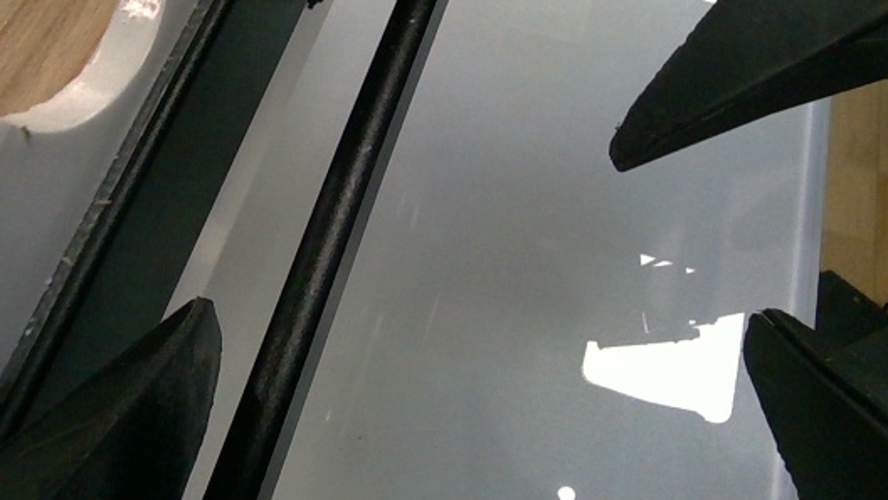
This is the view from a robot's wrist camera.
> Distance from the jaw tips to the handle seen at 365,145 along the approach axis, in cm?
1.3 cm.
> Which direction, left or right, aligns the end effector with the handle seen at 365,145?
Left.
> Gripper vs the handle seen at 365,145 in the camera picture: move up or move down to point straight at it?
Up.
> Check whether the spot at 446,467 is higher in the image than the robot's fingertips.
No.
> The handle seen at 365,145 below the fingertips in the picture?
No.
